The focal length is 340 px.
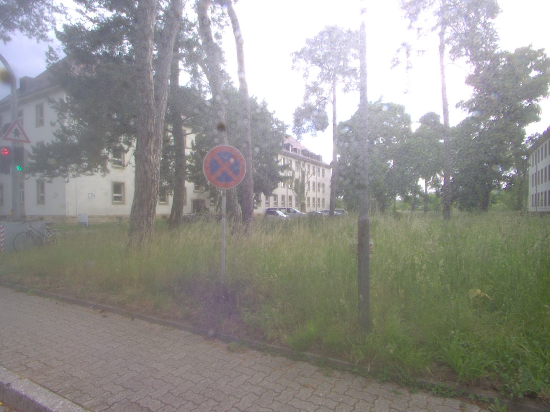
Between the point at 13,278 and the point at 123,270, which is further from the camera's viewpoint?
the point at 13,278

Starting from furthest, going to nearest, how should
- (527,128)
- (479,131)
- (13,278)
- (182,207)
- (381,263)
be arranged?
(527,128) → (479,131) → (182,207) → (13,278) → (381,263)

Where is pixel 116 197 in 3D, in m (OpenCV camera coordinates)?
(-16.78, -0.91, 35.11)

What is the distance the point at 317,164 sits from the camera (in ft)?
258

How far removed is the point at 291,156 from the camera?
66983 mm

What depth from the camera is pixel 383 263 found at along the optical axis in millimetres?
4182

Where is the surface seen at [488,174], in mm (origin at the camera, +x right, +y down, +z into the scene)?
(26362, -3778, 43063)

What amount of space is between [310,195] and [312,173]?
510cm

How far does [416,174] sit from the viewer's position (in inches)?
1670

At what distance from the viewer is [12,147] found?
111 feet

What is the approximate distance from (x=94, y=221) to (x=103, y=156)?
24.4 m

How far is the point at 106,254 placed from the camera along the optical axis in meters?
6.26

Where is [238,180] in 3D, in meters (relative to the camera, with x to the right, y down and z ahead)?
(-0.51, -0.35, 4.68)

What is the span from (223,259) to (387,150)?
143ft

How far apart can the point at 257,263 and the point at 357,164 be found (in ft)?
149

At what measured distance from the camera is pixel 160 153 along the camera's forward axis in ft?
24.8

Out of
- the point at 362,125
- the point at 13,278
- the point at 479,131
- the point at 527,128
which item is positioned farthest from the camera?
the point at 527,128

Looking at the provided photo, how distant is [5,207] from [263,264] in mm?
41147

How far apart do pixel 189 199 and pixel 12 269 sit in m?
35.6

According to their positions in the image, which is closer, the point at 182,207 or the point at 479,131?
the point at 182,207

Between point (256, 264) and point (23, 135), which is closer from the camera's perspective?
point (256, 264)

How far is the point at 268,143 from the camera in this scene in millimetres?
32197

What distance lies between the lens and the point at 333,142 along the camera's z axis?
32.9m
